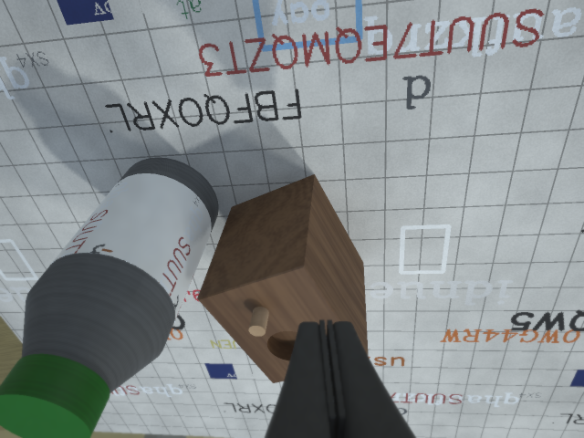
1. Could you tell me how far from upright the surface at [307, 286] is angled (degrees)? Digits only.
90
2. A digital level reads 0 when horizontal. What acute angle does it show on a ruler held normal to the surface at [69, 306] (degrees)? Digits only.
28
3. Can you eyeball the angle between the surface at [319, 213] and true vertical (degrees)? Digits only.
0
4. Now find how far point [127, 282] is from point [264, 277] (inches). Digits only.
1.8
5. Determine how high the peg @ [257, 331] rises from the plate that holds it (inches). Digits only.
0.4
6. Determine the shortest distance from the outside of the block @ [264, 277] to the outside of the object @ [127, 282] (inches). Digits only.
0.3
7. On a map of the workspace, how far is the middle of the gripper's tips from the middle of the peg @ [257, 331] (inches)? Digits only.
1.4
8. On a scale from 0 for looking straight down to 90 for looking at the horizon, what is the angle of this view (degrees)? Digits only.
37
